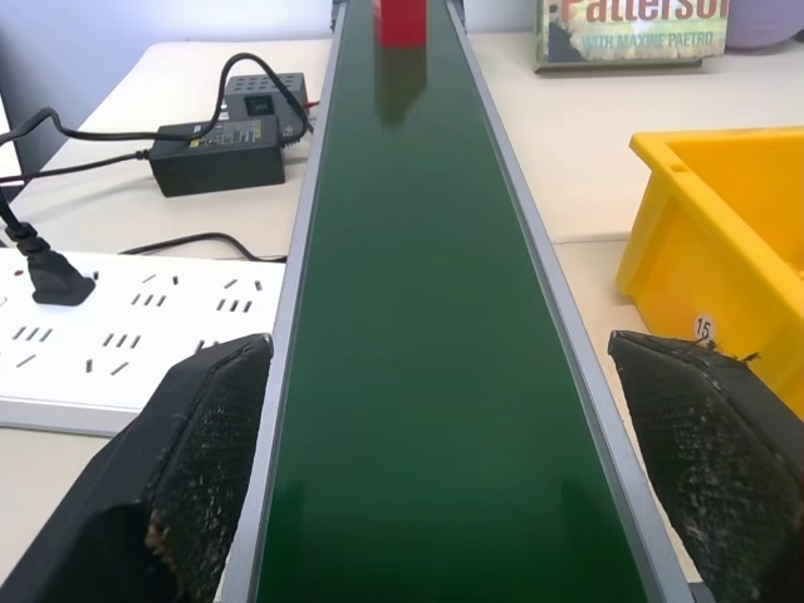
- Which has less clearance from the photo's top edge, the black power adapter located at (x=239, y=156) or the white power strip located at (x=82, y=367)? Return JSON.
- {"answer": "the black power adapter"}
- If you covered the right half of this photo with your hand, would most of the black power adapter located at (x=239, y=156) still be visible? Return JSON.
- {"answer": "yes"}
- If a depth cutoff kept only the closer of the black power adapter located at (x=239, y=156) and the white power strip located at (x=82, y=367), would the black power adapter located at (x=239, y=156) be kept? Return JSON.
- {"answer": "no"}
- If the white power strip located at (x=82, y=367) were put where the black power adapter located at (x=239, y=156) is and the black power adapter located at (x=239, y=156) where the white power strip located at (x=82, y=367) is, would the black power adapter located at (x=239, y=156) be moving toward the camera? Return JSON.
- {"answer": "yes"}
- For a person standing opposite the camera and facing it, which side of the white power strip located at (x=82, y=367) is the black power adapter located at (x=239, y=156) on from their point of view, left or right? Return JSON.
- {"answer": "left"}
